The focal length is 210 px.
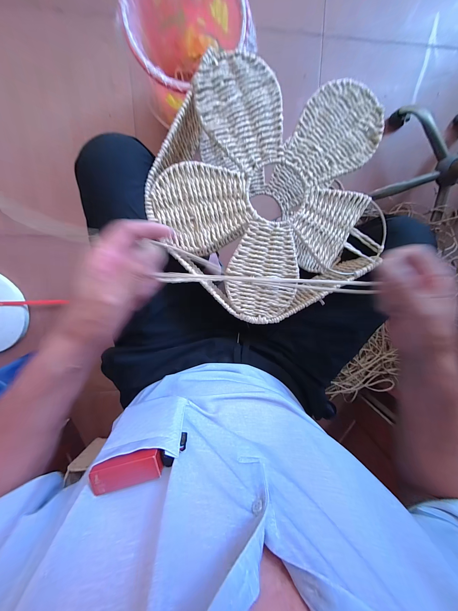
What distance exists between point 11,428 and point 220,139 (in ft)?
1.346

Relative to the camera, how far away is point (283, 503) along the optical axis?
185 mm

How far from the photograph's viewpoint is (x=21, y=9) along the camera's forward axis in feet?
1.805

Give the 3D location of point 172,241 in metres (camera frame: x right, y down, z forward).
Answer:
(-0.081, -0.091, 0.297)

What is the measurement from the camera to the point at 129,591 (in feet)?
0.434

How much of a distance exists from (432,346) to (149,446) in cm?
31.4

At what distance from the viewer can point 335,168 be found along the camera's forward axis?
0.293 meters

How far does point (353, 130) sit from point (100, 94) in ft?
2.503

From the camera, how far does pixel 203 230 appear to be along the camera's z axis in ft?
0.982

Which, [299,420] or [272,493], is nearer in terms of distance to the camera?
[272,493]

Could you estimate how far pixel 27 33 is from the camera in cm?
56.6

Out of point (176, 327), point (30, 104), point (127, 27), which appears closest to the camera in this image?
point (176, 327)

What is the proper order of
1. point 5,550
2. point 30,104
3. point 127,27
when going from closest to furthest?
point 5,550, point 127,27, point 30,104

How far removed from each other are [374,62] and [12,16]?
1050mm

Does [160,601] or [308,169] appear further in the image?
[308,169]

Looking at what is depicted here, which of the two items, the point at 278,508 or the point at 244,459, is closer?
the point at 278,508

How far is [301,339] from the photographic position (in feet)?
1.265

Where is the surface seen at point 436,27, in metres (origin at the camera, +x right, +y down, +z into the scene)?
(0.649, -0.870, 0.654)

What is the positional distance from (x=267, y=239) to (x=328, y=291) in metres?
0.123

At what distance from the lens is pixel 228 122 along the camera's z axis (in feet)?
0.915

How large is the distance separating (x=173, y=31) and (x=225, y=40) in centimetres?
13.8

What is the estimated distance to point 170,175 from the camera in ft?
0.934

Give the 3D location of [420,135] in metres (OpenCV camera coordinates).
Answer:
(0.620, -0.550, 0.676)
